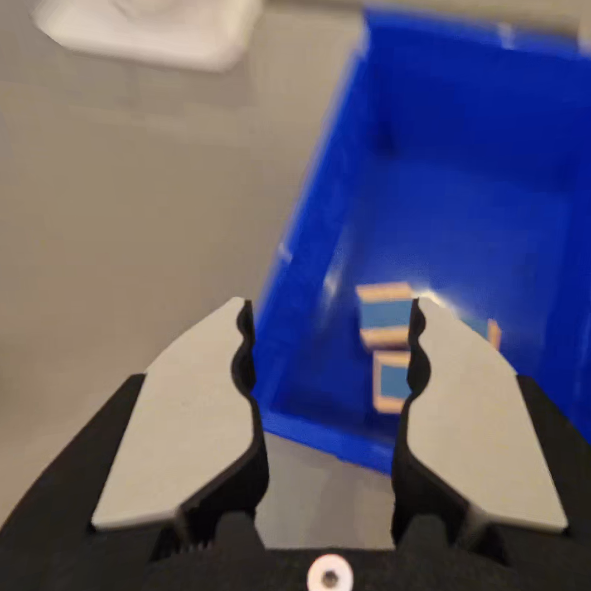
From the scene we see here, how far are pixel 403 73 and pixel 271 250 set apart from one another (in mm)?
174

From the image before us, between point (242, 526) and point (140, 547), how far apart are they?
16 mm

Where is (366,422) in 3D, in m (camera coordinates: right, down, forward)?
(0.058, 0.102, 0.275)

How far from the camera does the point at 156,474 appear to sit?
6.7 centimetres

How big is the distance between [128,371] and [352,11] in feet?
1.41

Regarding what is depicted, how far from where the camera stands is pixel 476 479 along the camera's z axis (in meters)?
0.06

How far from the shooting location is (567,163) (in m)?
0.30

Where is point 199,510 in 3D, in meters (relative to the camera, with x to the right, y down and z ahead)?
(-0.016, 0.037, 0.062)

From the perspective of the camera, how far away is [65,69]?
0.45 m

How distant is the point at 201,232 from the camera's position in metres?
0.36

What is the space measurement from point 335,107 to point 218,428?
0.763 feet

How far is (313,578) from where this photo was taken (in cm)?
4.7

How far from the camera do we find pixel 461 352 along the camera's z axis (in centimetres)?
9.3

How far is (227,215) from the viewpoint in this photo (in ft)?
1.18

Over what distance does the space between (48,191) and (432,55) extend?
1.210ft

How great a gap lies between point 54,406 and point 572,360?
1.331ft

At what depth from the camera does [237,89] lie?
0.41 metres

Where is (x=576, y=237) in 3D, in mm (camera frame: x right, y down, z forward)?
(228, -46, 276)
